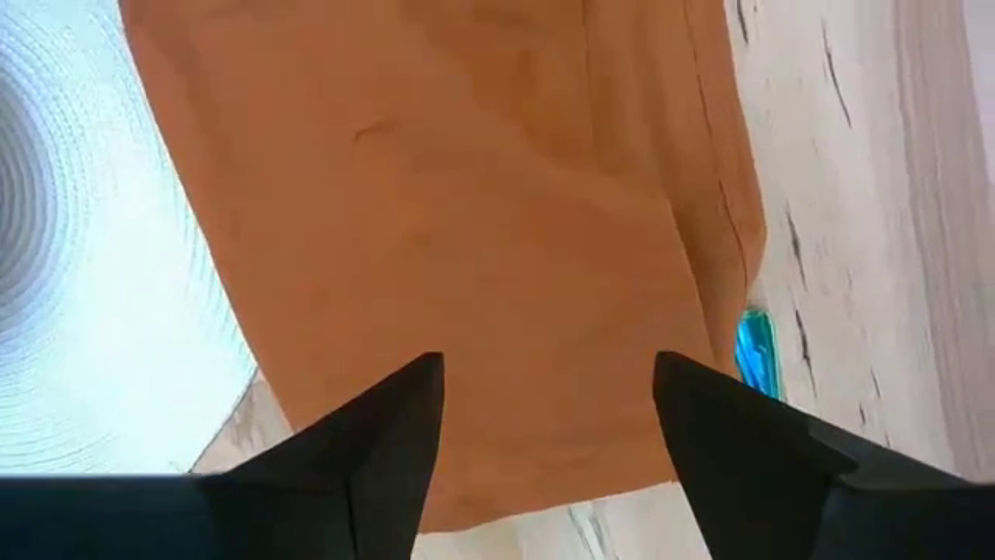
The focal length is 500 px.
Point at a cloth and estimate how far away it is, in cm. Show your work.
Position in the image: (465, 234)
Edges: (216, 266), (757, 266)
Span in the image = 757 - 216 = 541 px
True span ≈ 23.5 cm
Depth = focal length × true span / span in the image = 500 × 23.5 / 541 = 21.7 cm
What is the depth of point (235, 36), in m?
0.212
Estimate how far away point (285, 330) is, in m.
0.227
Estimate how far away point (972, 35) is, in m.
0.183
